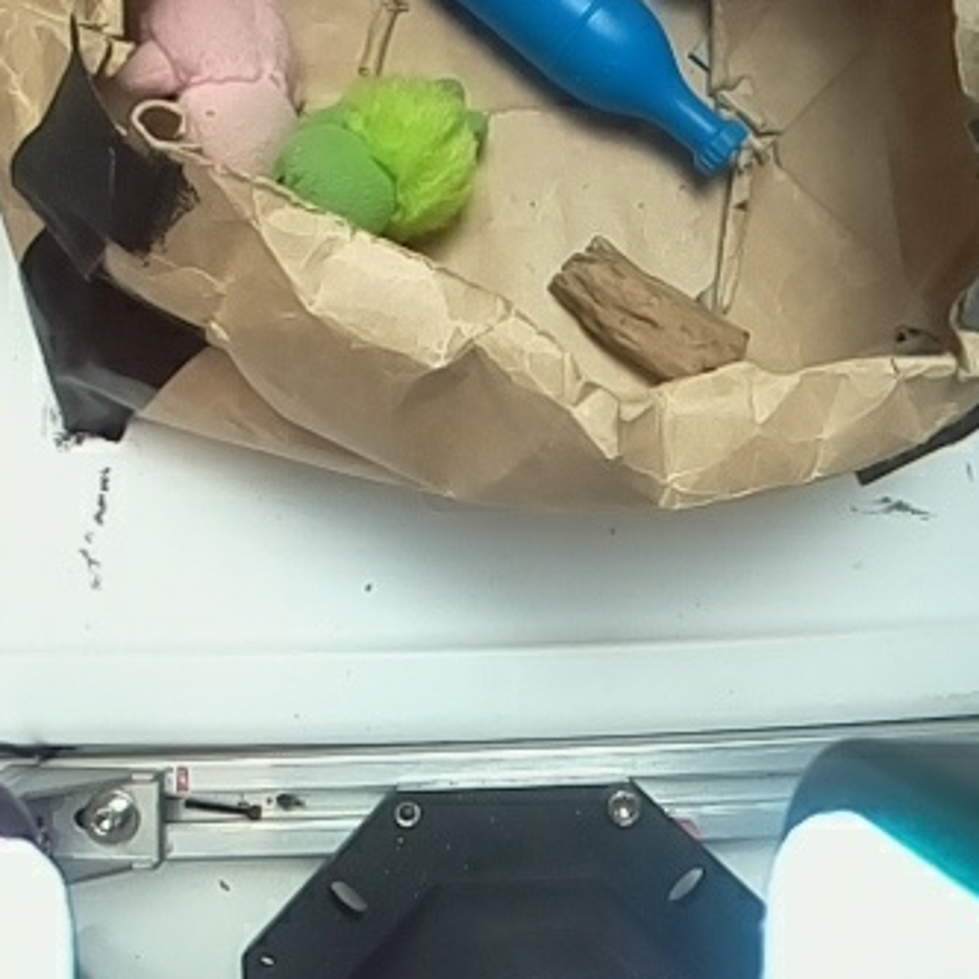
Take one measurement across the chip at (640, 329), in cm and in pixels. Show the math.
Actual size: about 2.5 cm
Edges: (621, 360), (669, 286)
Size in pixels = sqrt((669 - 621)^2 + (360 - 286)^2) = 88 px
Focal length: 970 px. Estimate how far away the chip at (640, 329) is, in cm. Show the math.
Distance from the camera = focal length * actual size / size in pixels = 970 * 2.5 / 88 = 27.6 cm
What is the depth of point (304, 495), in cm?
29.2
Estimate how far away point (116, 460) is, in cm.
29.3
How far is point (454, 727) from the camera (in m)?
0.286
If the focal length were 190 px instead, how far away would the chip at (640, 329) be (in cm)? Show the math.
Distance from the camera = focal length * actual size / size in pixels = 190 * 2.5 / 88 = 5.4 cm
